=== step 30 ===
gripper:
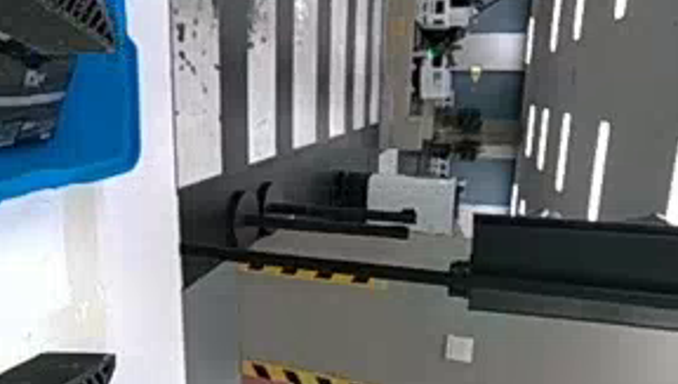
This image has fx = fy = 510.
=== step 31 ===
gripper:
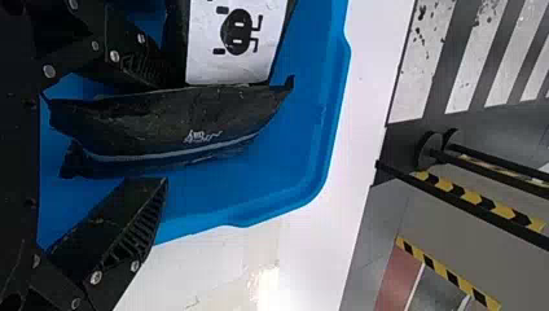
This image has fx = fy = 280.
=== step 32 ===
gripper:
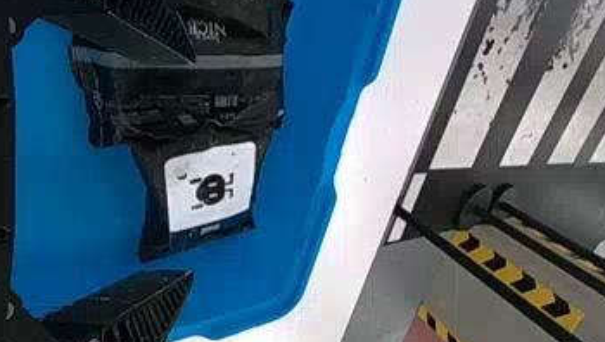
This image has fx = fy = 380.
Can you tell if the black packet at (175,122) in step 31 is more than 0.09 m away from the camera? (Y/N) Y
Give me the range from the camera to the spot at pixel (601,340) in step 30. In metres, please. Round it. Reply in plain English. 2.3 m.
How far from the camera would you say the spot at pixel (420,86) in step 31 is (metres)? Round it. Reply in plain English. Around 1.8 m.
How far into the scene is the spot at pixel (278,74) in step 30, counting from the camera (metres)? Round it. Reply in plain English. About 3.1 m from the camera.
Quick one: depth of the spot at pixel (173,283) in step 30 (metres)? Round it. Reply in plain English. It's 0.7 m away.
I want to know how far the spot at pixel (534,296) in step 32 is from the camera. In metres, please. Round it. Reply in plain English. Its depth is about 2.0 m.
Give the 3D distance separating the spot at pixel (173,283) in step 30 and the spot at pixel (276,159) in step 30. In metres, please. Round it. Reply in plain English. Estimated: 2.5 m.
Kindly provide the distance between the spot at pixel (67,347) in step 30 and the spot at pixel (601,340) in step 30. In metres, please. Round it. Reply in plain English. Around 2.4 m.
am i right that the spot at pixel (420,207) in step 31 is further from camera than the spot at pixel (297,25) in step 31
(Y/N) Y
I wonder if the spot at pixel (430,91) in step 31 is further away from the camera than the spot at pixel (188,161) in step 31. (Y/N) Y
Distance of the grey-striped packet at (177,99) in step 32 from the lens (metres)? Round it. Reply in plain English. It's 0.2 m away.
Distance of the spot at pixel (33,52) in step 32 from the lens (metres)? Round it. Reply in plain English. 0.2 m or so.
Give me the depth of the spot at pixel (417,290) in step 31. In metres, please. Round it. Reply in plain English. I'd say 3.4 m.
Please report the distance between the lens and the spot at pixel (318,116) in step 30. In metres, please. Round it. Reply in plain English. Around 4.0 m.
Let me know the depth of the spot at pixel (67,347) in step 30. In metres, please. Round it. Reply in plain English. 0.5 m or so.
